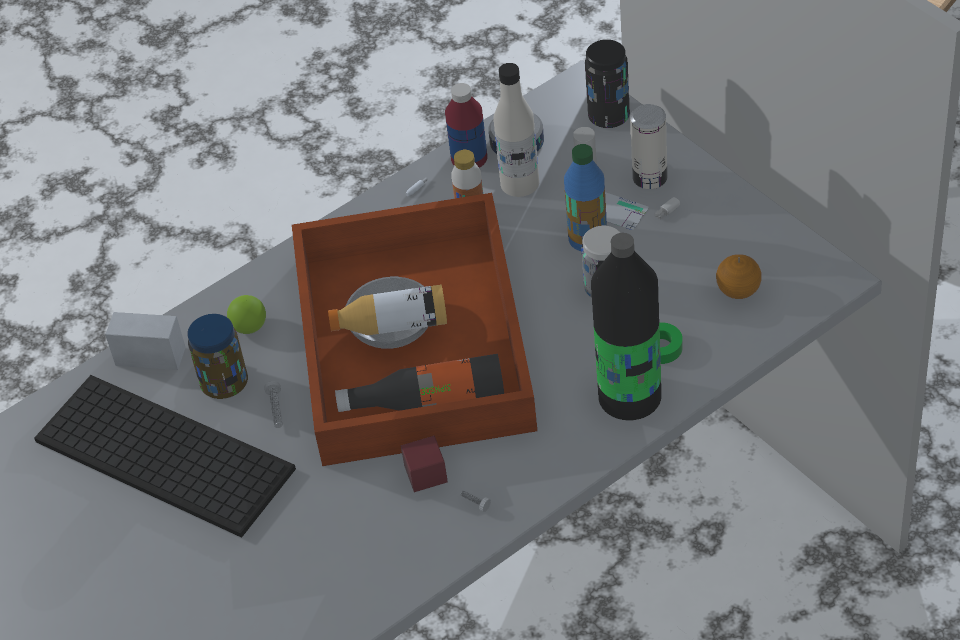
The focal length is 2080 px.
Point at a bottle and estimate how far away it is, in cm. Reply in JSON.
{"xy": [584, 195], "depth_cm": 300.0}
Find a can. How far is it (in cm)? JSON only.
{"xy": [648, 146], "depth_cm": 309.2}
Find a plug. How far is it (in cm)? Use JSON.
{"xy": [667, 208], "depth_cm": 311.5}
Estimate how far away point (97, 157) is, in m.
4.434
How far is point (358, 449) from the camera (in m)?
2.845
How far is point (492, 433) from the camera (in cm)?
286.0
